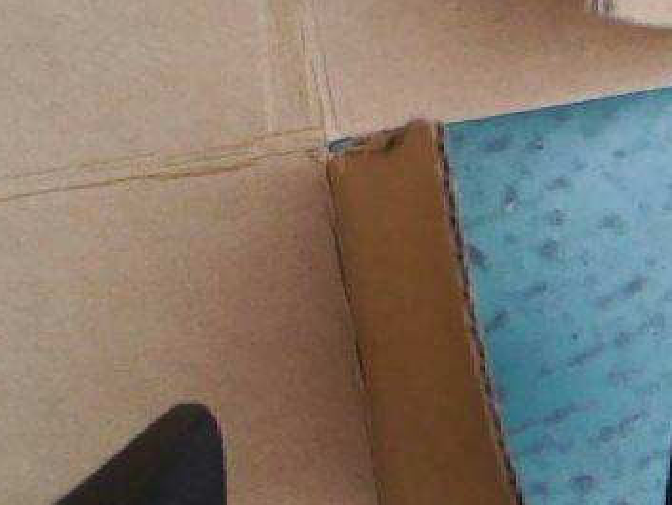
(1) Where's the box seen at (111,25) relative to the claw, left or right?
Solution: left
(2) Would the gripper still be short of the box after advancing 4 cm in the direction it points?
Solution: yes
